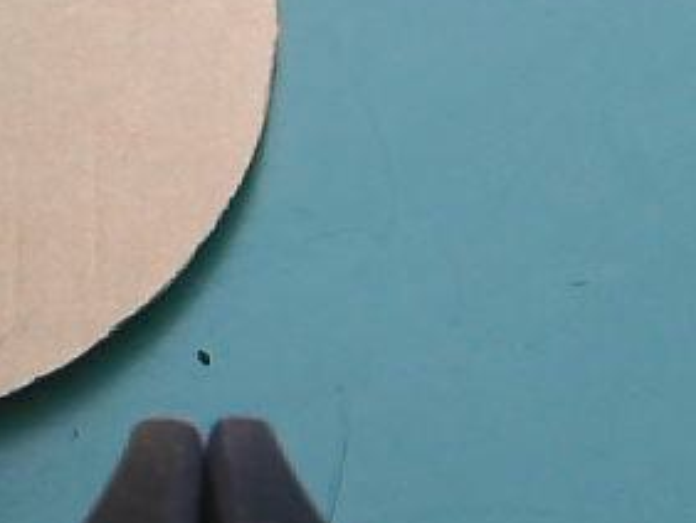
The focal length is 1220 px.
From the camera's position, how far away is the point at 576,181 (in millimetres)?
284

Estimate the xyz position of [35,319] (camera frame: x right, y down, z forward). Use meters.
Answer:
(-0.065, 0.012, 0.251)

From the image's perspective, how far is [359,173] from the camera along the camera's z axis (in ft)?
0.912

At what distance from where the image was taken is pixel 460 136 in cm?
28.6

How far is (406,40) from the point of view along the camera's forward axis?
0.297 metres

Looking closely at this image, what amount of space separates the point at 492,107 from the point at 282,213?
5.8 cm

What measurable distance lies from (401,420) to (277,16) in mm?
105

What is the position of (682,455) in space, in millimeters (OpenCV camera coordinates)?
(66, 38, 259)

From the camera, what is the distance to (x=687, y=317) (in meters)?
0.272

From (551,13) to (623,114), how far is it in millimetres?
32

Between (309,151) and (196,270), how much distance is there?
0.040 m

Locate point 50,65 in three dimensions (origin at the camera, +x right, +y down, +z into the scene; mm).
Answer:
(-70, -46, 280)

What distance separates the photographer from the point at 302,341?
0.259 meters

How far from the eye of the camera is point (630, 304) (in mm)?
272

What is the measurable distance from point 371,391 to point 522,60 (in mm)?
93

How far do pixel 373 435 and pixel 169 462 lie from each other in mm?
149

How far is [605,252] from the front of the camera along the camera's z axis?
0.277 metres

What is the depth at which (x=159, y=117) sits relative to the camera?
0.908ft
